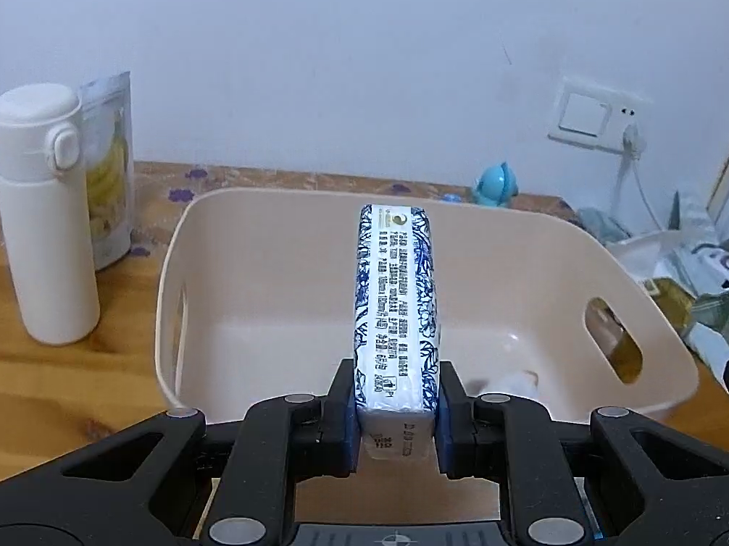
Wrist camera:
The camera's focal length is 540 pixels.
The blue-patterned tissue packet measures 20 mm across.
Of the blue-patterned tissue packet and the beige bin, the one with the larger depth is the beige bin.
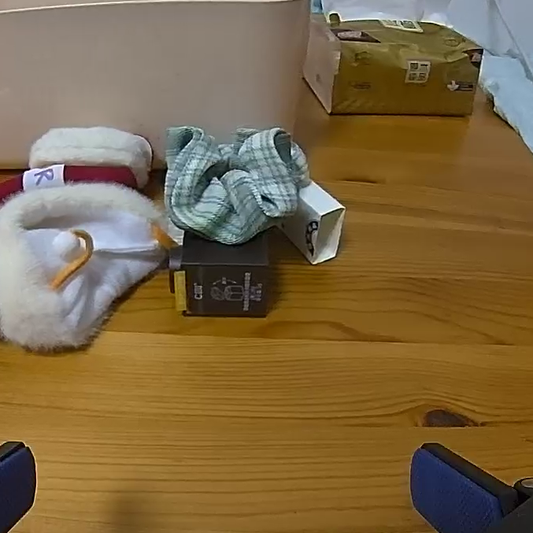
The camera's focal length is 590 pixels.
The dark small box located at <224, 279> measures 46 mm across.
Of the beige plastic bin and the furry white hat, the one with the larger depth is the beige plastic bin.
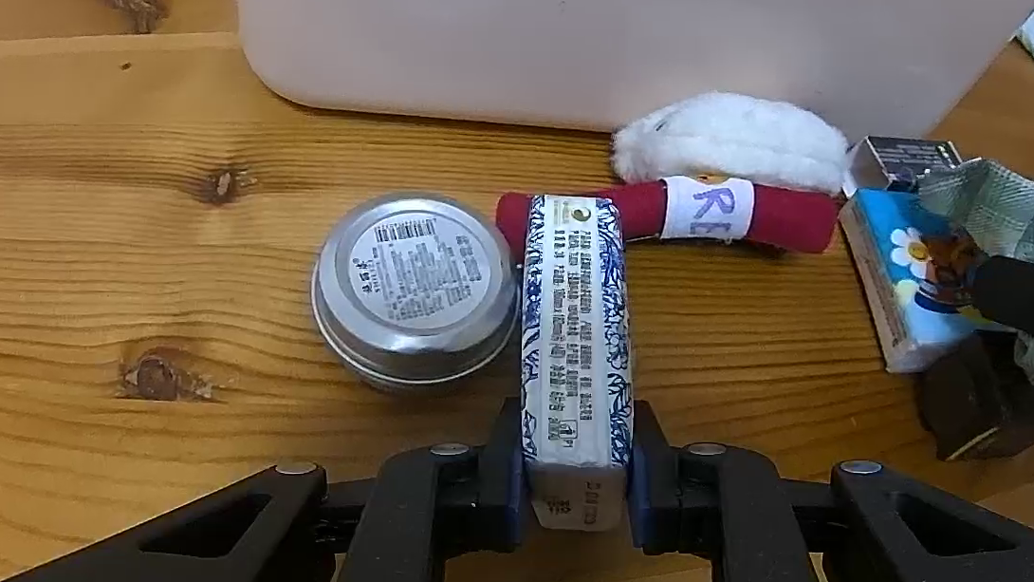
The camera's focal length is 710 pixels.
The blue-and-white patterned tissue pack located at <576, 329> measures 20 mm across.
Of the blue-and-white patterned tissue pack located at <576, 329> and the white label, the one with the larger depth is the white label.
